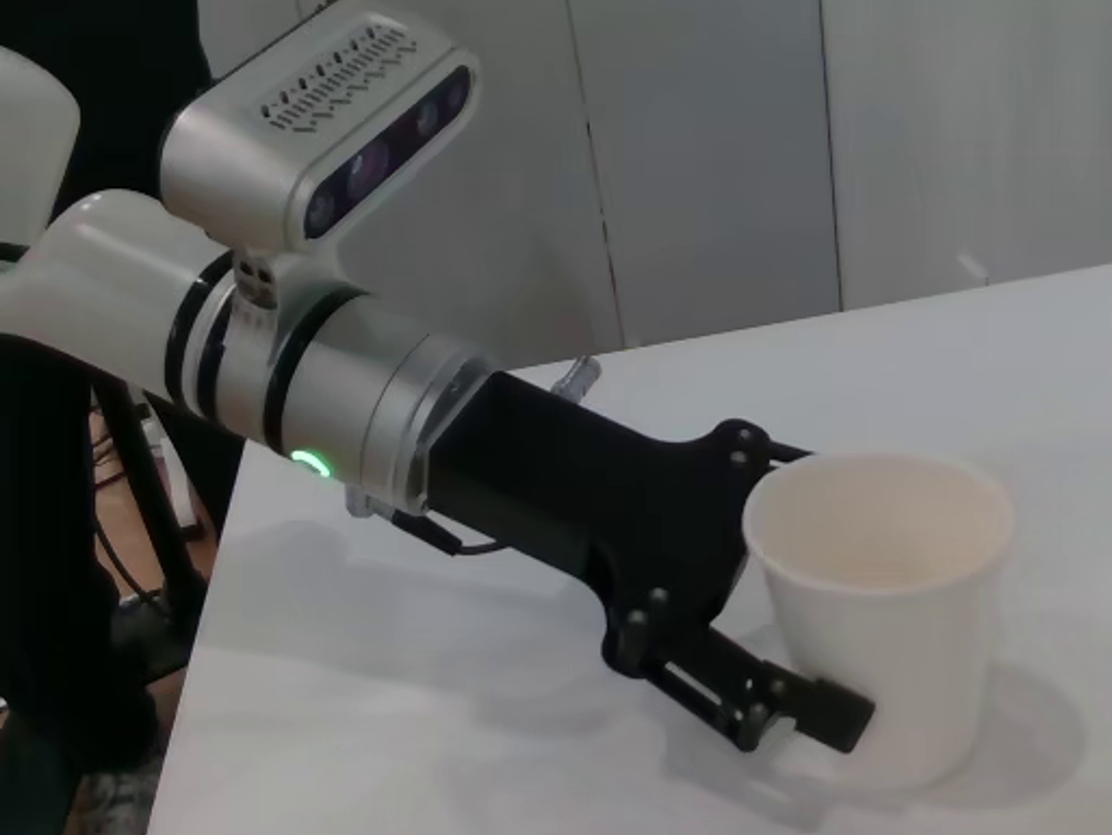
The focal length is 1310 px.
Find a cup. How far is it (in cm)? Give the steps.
Position in the image: (878, 549)
Endpoints: (878, 454), (878, 788)
Size in the image = 788 - 454 = 334 px
Real size ≈ 10.1 cm
Distance from the camera = focal length × real size / size in the image = 1310 × 10.1 / 334 = 39.6 cm
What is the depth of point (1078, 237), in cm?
124.1
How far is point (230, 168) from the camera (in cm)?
31.6
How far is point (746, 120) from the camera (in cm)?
169.8
